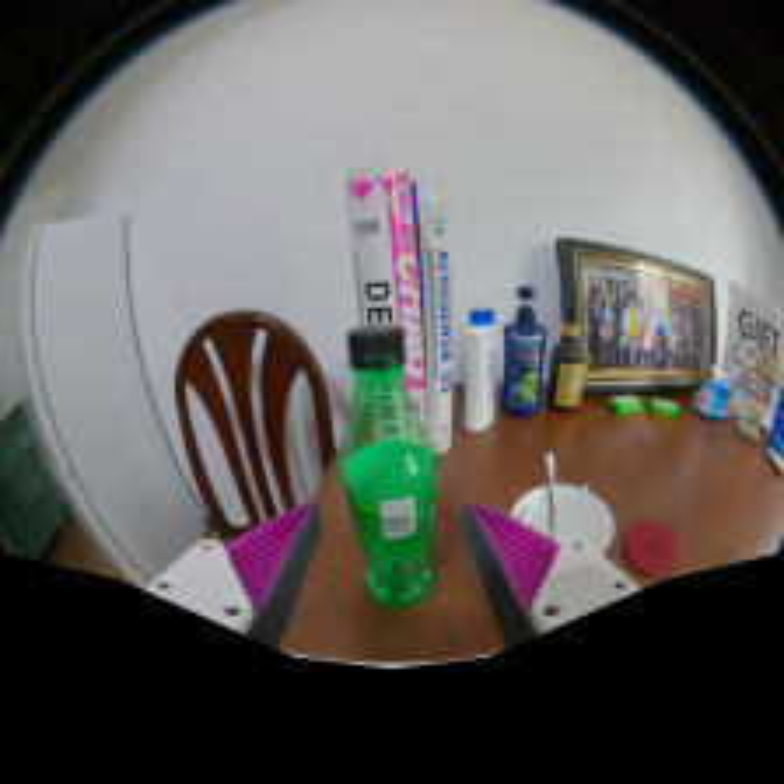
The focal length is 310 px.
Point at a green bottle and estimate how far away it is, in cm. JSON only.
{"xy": [386, 460], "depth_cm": 16.5}
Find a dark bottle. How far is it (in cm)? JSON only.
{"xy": [568, 362], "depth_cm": 50.7}
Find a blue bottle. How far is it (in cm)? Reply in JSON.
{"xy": [523, 337], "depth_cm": 49.1}
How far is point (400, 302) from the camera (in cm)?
29.6
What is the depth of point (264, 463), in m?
0.712
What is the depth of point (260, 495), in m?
0.715
